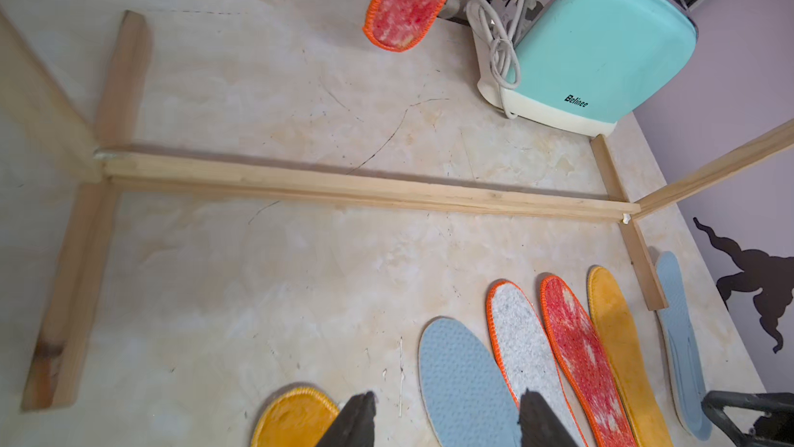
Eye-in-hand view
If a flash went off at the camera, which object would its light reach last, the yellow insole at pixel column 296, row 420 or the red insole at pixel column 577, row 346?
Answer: the red insole
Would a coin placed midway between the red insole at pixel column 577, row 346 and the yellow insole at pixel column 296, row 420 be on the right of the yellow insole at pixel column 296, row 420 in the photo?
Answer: yes
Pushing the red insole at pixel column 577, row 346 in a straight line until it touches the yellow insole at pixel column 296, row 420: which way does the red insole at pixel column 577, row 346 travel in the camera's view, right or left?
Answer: left
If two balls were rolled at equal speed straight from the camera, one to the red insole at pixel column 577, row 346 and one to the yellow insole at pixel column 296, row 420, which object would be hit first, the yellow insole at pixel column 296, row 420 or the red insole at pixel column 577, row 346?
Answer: the yellow insole
